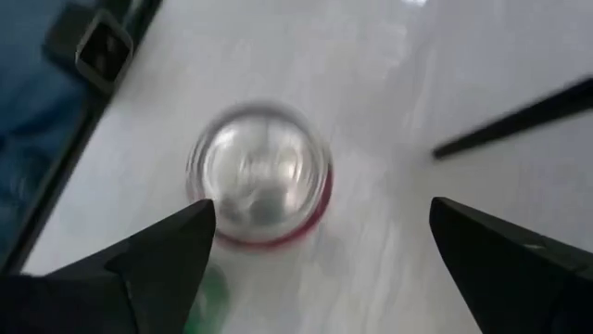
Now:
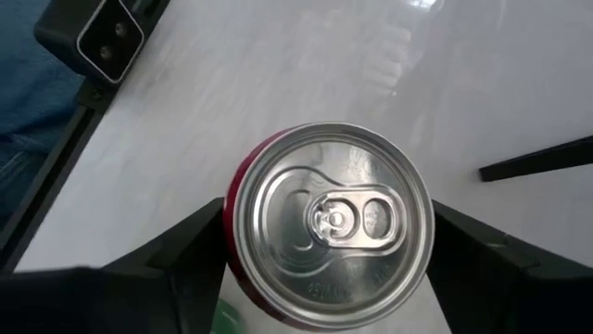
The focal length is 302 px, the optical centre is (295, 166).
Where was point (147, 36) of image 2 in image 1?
[135, 48]
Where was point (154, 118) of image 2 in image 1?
[145, 119]
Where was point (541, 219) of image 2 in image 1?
[491, 189]
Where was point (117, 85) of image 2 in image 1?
[109, 94]
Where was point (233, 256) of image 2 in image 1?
on the gripper
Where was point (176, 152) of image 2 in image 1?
[165, 147]
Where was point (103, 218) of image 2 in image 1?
[106, 206]
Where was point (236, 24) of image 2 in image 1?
[212, 33]
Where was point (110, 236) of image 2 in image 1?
[113, 220]
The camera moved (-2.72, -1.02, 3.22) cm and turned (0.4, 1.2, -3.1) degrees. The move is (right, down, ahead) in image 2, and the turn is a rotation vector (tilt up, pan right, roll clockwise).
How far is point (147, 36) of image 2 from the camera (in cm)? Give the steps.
Same point in image 1: (135, 48)
Lens distortion: small
Corrected for the turn = (135, 48) rotated by (-0.4, -1.2, 3.1) degrees = (134, 40)
Shift in x = 134 - 147 = -13 px
Pixels from centre = 134 - 295 = -161 px
Depth = (focal length * move right - pixels from centre * move ahead) / shift = (302 * (-2.72) - (-161) * 3.22) / (-13) = (-821.44 - (-518.42)) / (-13) = -303.02 / (-13) = 23.3 cm
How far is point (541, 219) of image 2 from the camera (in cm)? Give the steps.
Same point in image 1: (491, 189)
Lens distortion: small
Corrected for the turn = (491, 189) rotated by (-0.4, -1.2, 3.1) degrees = (481, 201)
Shift in x = 481 - 541 = -60 px
Pixels from centre = 481 - 295 = 186 px
Depth = (focal length * move right - pixels from centre * move ahead) / shift = (302 * (-2.72) - 186 * 3.22) / (-60) = (-821.44 - 598.92) / (-60) = -1420.36 / (-60) = 23.7 cm
